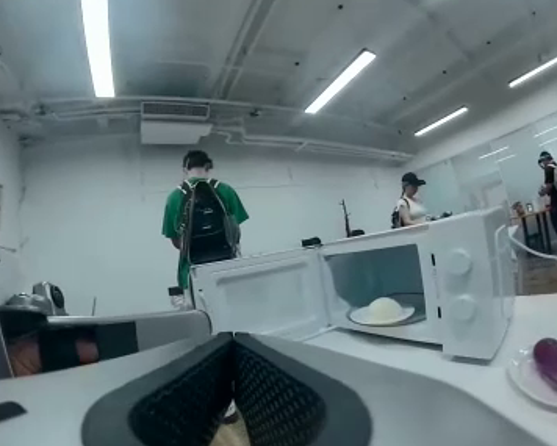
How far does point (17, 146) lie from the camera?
195.9 cm

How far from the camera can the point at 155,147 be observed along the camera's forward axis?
10.458 feet

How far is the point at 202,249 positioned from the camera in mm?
1254

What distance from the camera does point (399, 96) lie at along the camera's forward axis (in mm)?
4402

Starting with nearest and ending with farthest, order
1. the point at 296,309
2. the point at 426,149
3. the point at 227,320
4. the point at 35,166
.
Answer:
the point at 227,320, the point at 296,309, the point at 35,166, the point at 426,149

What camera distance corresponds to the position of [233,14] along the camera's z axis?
1966mm

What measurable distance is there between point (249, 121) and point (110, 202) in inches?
99.87

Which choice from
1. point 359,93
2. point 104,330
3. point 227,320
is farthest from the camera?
point 359,93

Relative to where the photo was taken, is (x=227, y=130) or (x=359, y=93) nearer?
(x=227, y=130)

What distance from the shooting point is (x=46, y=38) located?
4.025 ft

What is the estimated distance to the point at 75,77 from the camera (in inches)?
72.17

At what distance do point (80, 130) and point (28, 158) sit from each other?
90.3 centimetres

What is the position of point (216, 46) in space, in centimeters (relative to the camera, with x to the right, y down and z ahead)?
(-65.1, -209.1, 231.7)

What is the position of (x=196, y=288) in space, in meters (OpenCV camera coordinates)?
(-0.186, 0.154, 0.510)

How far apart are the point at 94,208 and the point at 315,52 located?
3849 mm

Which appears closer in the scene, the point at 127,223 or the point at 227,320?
the point at 227,320

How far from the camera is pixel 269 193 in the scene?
13.221ft

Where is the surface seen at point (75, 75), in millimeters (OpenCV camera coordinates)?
(-2253, -1731, 1816)

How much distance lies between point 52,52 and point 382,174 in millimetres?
6385

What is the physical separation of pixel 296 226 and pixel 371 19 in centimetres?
330.6

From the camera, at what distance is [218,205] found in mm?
1307

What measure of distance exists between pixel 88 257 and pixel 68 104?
6.723ft
